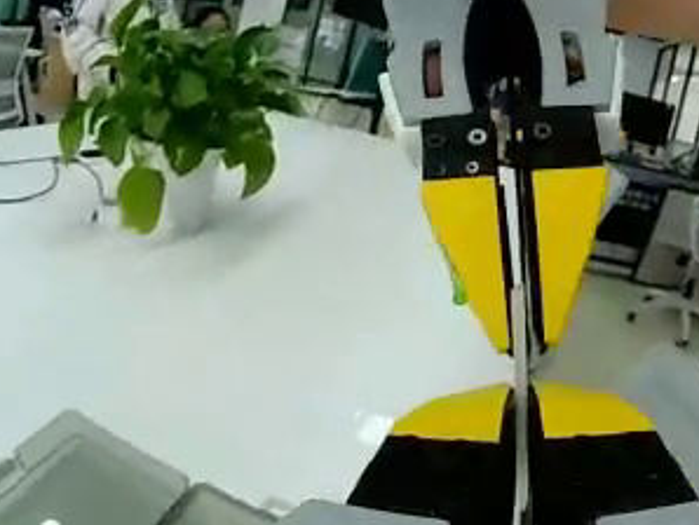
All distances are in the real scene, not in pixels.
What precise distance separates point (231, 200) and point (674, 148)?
10.555 feet

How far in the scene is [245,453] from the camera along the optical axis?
35.1 cm

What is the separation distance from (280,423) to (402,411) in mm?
107

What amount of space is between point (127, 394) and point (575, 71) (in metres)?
0.399

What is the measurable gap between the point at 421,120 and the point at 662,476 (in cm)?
11.3

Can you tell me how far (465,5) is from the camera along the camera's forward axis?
148 millimetres

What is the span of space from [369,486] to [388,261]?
0.659 metres

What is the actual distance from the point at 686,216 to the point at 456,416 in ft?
9.550

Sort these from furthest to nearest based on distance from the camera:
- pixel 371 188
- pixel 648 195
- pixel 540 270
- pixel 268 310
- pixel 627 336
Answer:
pixel 648 195 > pixel 627 336 > pixel 371 188 > pixel 268 310 > pixel 540 270

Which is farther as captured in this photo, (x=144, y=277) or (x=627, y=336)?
(x=627, y=336)

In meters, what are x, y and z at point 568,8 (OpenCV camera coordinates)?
(0.070, -0.085, 0.136)

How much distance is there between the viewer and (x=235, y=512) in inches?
10.06

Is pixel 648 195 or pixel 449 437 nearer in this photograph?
pixel 449 437

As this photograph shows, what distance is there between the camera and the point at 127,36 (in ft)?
1.967

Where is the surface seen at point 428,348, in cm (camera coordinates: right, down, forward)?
(8.1, 9.3, 52.5)

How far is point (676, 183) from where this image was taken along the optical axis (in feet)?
7.591

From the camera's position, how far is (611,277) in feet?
8.926

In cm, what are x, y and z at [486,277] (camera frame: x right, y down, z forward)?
(3.4, 0.4, 12.0)

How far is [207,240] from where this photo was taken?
69.3cm

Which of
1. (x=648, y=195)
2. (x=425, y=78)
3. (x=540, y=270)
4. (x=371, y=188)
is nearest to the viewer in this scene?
(x=540, y=270)

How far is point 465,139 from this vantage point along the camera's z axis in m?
0.133

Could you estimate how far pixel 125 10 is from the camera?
0.594m

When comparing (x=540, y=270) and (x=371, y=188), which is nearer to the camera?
(x=540, y=270)
